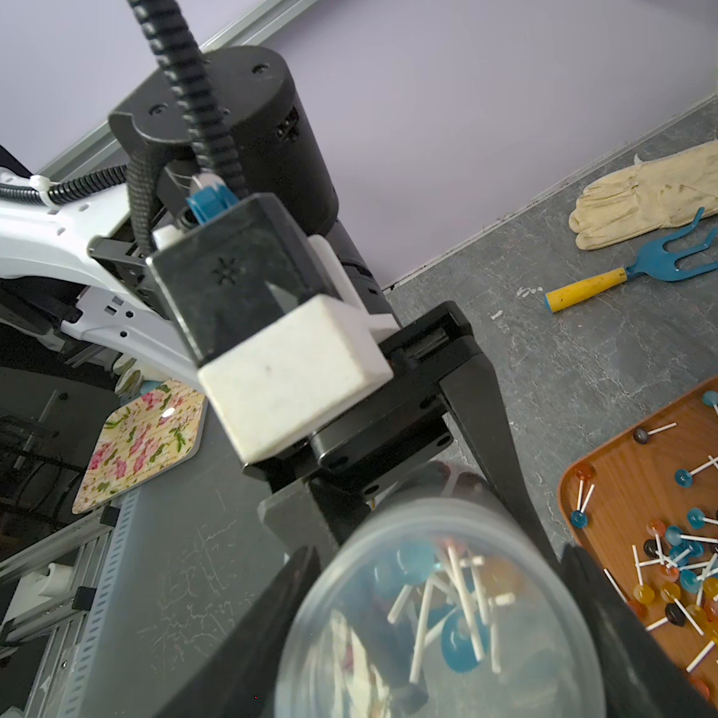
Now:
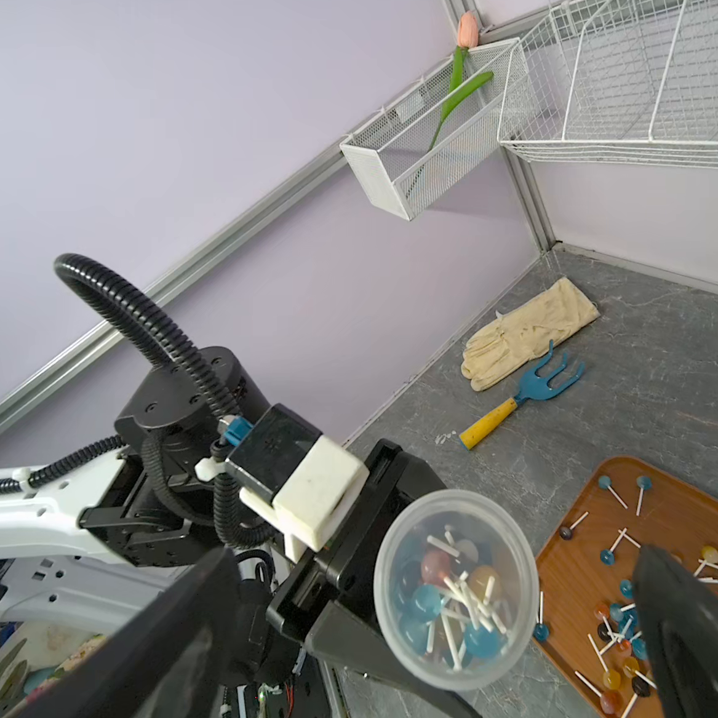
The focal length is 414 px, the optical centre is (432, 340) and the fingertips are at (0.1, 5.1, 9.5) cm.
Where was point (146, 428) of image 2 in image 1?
[145, 138]
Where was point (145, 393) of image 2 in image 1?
[153, 89]
